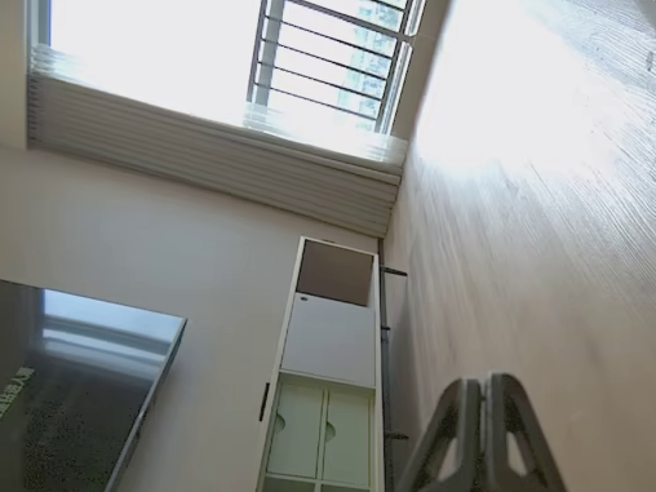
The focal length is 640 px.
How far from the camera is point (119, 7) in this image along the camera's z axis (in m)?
3.501

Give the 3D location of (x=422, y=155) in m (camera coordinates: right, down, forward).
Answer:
(0.460, -0.434, 3.119)

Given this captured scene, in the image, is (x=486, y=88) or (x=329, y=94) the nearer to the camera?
(x=486, y=88)

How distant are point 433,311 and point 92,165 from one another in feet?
7.145

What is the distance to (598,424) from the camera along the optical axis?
929 millimetres

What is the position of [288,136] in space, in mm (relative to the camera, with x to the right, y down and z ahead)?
(-184, -563, 3515)

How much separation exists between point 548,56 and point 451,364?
34.99 inches

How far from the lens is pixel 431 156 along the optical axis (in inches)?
111.76

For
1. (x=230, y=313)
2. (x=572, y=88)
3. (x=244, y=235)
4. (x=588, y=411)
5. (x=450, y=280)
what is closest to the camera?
(x=588, y=411)

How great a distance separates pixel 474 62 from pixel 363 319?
104.6 cm

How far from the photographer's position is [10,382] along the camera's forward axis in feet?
7.088

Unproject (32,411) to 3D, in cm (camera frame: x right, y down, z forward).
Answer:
(-84.3, 49.0, 207.8)

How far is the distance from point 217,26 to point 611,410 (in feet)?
10.101

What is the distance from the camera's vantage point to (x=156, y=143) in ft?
11.761

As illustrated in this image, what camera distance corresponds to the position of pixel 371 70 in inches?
139.30

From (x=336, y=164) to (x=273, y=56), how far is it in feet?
2.076

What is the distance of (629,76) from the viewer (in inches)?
42.68

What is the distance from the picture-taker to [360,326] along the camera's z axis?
2247 millimetres

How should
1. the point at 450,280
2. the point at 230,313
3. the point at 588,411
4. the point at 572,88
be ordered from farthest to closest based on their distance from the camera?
the point at 230,313 > the point at 450,280 > the point at 572,88 > the point at 588,411

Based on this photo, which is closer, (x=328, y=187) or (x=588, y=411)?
(x=588, y=411)

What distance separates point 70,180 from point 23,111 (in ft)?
1.395

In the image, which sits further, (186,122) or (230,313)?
(186,122)

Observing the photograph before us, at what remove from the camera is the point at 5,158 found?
352.2cm
